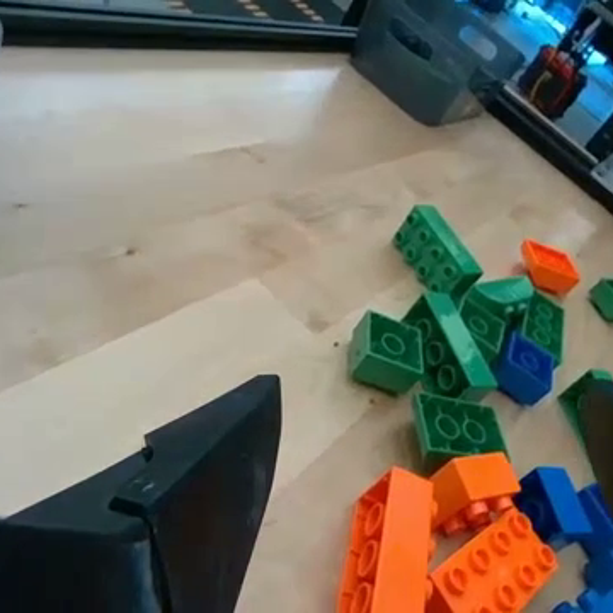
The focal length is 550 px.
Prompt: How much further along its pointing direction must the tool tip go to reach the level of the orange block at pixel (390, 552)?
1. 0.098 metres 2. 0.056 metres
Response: 2. 0.056 metres

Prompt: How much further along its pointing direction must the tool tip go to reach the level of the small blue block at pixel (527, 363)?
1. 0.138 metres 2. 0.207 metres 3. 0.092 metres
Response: 2. 0.207 metres

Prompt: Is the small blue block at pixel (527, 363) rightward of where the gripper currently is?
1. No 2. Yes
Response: 2. Yes

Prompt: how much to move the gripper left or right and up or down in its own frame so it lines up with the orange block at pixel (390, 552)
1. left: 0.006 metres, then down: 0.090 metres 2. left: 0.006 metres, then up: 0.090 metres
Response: 1. left: 0.006 metres, then down: 0.090 metres

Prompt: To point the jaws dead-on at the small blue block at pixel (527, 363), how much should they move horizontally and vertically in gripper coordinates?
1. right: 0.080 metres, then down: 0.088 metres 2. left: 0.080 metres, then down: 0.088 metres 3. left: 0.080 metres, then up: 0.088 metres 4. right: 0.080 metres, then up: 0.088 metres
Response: 1. right: 0.080 metres, then down: 0.088 metres

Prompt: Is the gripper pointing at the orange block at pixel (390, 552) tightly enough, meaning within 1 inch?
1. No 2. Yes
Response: 1. No

